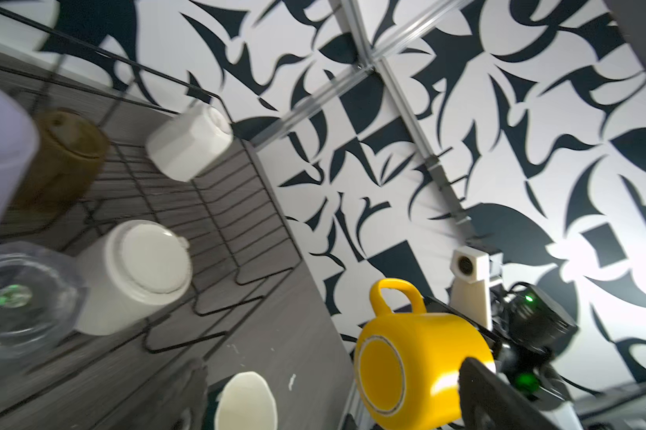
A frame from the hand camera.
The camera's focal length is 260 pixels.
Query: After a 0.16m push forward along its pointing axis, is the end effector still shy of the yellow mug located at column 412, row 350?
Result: No
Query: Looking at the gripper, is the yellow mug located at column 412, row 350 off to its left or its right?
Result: right
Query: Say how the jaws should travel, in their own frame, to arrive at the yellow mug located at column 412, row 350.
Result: Right: 0.062m; down: 0.075m; forward: 0.070m
